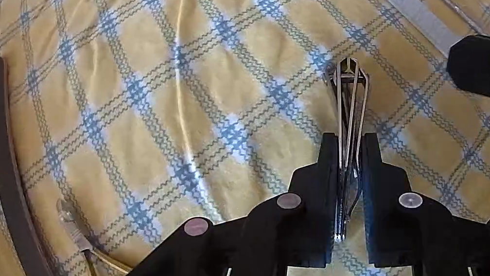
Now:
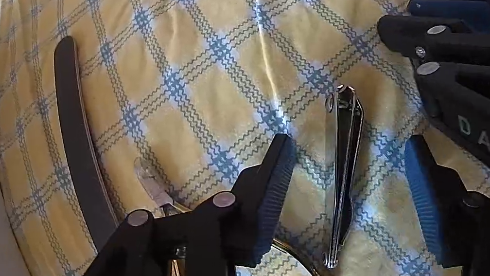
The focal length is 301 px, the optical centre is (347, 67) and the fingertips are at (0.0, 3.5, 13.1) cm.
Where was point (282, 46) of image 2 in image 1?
[198, 94]
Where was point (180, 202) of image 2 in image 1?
[99, 248]
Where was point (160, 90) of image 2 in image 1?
[79, 131]
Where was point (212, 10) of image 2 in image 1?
[133, 47]
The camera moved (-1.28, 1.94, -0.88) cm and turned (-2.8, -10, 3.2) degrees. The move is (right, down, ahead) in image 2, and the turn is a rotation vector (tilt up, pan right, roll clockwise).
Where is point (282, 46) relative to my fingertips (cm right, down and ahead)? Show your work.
Match in image 1: (198, 94)
Lens distortion: too large to triangulate
Depth: about 14.3 cm
Right of the camera = (x - centre x) * depth / focal length = (282 - 347) * 14.3 / 301 = -3.1 cm
Down from the camera = (y - centre y) * depth / focal length = (46 - 67) * 14.3 / 301 = -1.0 cm
Offset = (right, down, depth) - fingertips = (-3.1, -1.0, 14.3) - (0.0, 3.5, 13.1) = (-3.1, -4.5, 1.2) cm
Would the fingertips close on that exact spot? no
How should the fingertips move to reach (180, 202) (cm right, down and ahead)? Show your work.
Match in image 1: (99, 248)
Lens distortion: too large to triangulate
Depth: about 10.5 cm
Right of the camera: about -7.2 cm
Down from the camera: about 5.8 cm
Offset = (right, down, depth) - fingertips = (-7.2, 5.8, 10.5) - (0.0, 3.5, 13.1) = (-7.2, 2.3, -2.6) cm
Would the fingertips close on that exact spot? no
